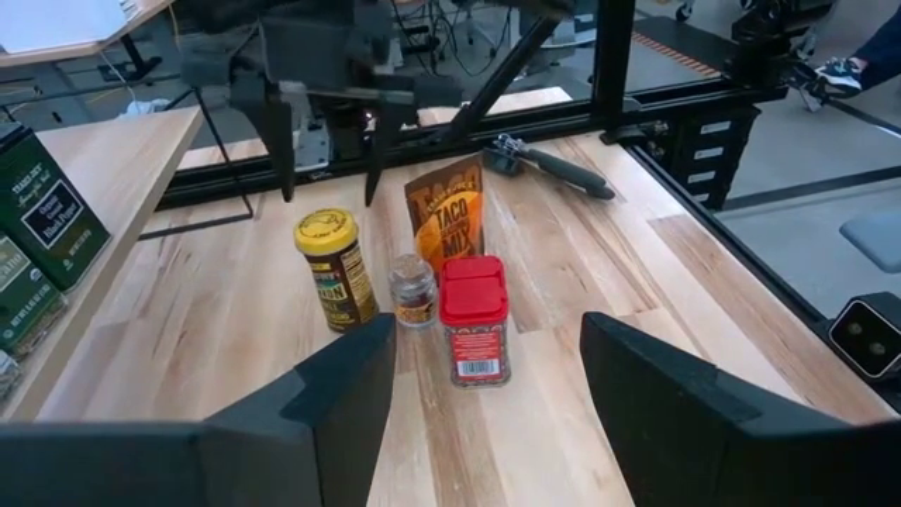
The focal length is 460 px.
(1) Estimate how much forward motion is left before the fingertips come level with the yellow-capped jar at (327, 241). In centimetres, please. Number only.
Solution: 23.4
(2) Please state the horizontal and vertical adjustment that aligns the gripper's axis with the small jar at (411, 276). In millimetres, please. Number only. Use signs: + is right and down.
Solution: (-46, 89)
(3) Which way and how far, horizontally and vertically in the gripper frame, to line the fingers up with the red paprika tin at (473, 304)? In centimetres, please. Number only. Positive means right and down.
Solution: (0.3, 8.2)
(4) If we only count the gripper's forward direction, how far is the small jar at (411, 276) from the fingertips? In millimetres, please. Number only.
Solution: 253
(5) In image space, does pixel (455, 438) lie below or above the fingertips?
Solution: below
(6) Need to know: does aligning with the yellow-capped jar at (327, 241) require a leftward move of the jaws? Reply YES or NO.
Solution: YES
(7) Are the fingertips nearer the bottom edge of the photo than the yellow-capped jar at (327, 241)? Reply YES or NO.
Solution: YES
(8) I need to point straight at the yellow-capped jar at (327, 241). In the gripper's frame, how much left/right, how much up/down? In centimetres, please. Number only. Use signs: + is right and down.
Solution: (-10.7, 5.2)
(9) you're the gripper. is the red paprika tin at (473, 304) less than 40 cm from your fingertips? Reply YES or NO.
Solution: YES
